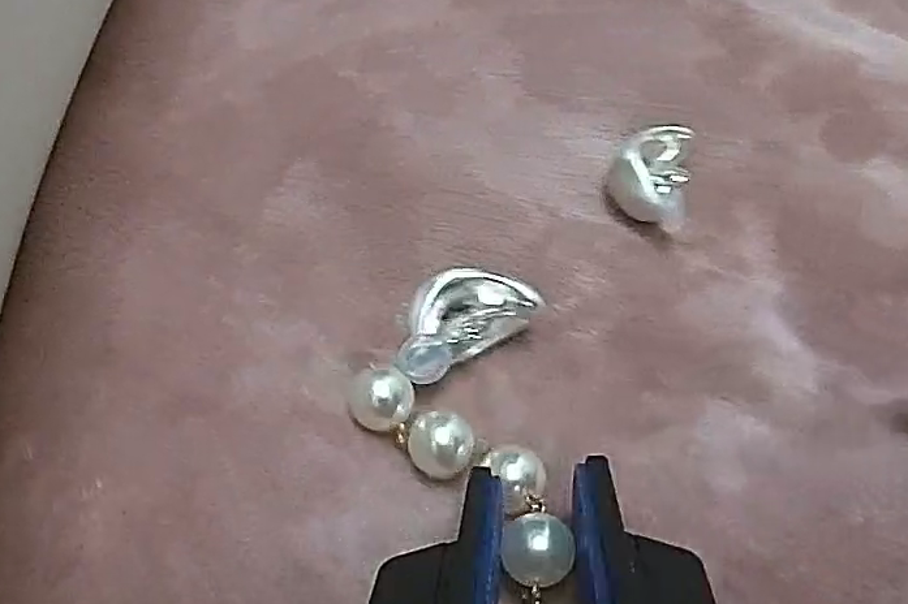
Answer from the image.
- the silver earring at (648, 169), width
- 0.02 m
